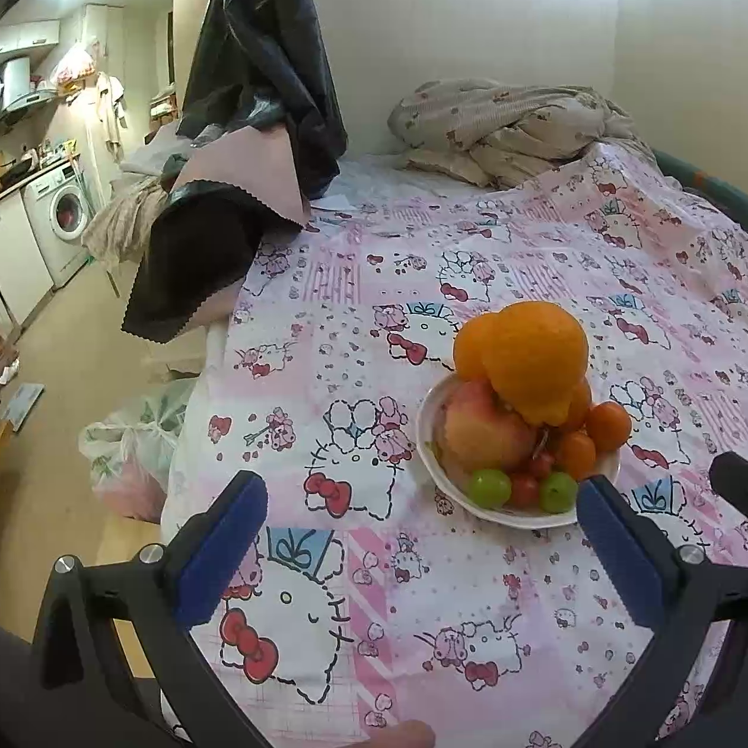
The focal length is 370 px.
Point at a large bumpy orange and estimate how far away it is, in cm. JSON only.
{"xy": [537, 355], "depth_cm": 24.6}
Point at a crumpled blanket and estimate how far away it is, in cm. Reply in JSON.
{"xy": [507, 130], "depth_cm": 87.2}
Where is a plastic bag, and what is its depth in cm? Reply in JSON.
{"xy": [133, 453], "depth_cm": 54.1}
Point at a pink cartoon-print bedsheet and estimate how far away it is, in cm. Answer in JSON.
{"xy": [394, 607], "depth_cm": 21.9}
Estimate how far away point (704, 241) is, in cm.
58.4
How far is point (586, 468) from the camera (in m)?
0.294
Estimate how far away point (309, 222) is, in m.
0.643
